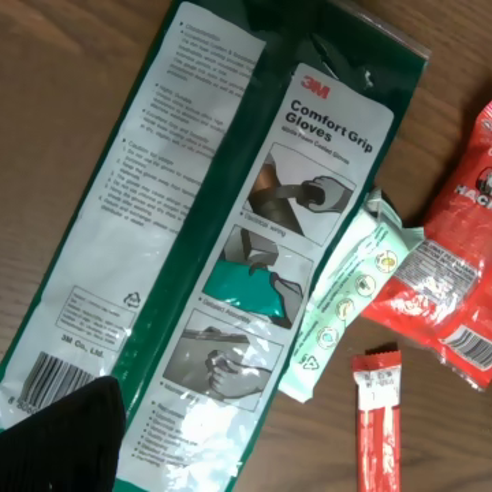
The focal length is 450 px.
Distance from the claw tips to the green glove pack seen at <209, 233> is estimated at 14.8 cm.
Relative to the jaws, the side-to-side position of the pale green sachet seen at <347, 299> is 2.4 cm right.
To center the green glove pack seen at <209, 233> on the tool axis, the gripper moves 4.9 cm left and 2.2 cm down.
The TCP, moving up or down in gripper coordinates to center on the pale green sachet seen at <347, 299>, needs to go 6.7 cm down.
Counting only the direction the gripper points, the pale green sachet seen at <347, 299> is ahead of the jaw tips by 14.5 cm.
